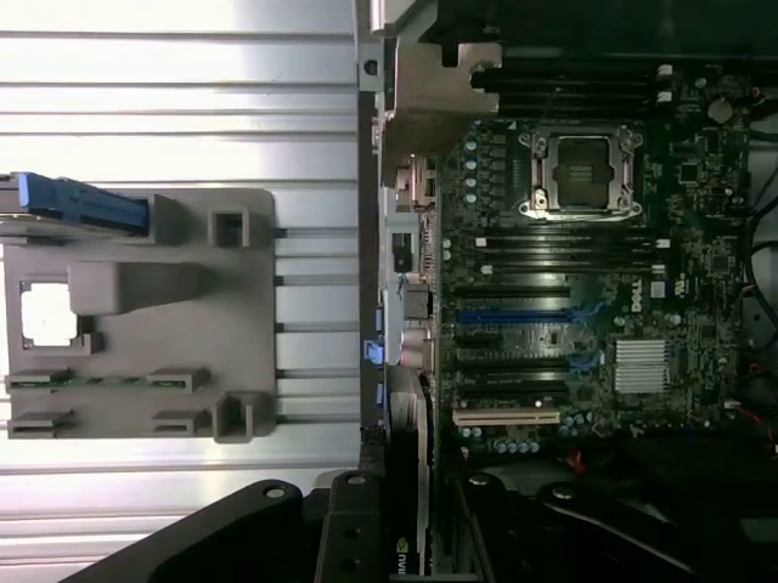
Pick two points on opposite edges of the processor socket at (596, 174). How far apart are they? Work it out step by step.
True span ≈ 8.4 cm
Edges: (531, 174), (633, 174)
Span in the image = 633 - 531 = 102 px
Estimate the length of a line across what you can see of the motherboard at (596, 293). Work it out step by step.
True span ≈ 26.3 cm
Edges: (582, 119), (608, 437)
Span in the image = √((608 - 582)² + (437 - 119)²) = 319 px
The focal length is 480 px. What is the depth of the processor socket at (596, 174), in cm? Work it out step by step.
Distance from the camera = focal length · true span / span in the image = 480 · 8.4 / 102 = 39.5 cm
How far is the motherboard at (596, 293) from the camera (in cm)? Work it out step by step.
Distance from the camera = focal length · true span / span in the image = 480 · 26.3 / 319 = 39.6 cm
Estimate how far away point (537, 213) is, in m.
0.386
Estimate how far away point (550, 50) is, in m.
0.373
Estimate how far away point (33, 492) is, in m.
0.406
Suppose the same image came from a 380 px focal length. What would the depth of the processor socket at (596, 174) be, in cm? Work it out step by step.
Distance from the camera = focal length · true span / span in the image = 380 · 8.4 / 102 = 31.3 cm
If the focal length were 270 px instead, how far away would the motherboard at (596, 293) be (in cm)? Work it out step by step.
Distance from the camera = focal length · true span / span in the image = 270 · 26.3 / 319 = 22.3 cm
